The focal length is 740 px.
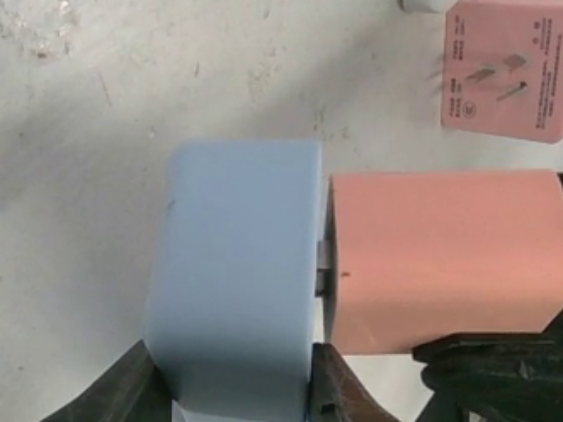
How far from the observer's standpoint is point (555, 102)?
0.332 metres

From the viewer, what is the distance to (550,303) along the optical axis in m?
0.135

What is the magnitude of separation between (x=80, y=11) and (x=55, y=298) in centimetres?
7.6

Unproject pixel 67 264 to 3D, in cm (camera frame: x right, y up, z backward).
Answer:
(-5.9, -1.5, -20.1)

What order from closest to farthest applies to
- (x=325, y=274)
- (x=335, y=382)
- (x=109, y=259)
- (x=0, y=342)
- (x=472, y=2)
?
(x=335, y=382), (x=325, y=274), (x=0, y=342), (x=109, y=259), (x=472, y=2)

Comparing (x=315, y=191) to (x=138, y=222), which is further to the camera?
(x=138, y=222)

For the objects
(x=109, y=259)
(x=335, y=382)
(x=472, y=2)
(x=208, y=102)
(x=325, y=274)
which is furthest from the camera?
(x=472, y=2)

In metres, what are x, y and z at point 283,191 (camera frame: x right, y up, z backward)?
(0.000, 0.003, -0.126)

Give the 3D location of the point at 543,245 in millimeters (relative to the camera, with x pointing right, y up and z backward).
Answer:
(47, -6, -132)

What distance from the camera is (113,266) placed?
8.43 inches

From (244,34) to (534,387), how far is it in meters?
0.146

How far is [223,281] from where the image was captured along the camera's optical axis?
118 mm

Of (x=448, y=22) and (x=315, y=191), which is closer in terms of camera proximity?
(x=315, y=191)

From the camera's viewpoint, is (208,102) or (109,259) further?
(208,102)

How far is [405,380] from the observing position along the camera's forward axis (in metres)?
0.407

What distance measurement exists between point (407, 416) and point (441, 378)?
29.1cm

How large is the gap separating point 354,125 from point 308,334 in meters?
0.200

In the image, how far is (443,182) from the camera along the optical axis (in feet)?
0.454

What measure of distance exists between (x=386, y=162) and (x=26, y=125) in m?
0.189

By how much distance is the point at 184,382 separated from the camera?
0.412 ft

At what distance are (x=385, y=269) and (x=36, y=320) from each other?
0.108 metres

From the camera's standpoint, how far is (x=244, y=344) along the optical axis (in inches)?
4.49

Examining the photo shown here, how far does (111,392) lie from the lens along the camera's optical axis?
108 mm
